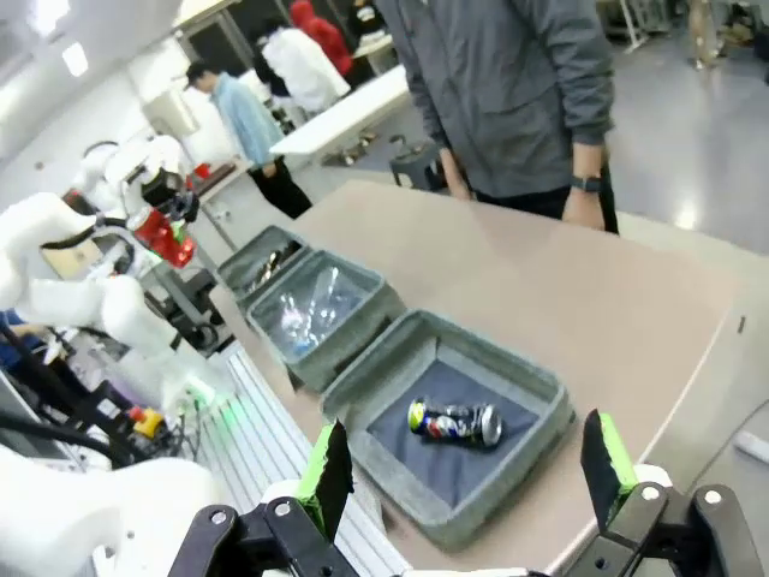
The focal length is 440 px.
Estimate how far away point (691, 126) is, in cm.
219.6
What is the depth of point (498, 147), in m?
0.800
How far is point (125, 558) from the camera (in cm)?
29.9
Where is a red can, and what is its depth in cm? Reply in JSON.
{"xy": [168, 237], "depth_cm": 67.4}
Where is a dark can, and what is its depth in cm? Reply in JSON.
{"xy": [453, 422], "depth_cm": 51.4}
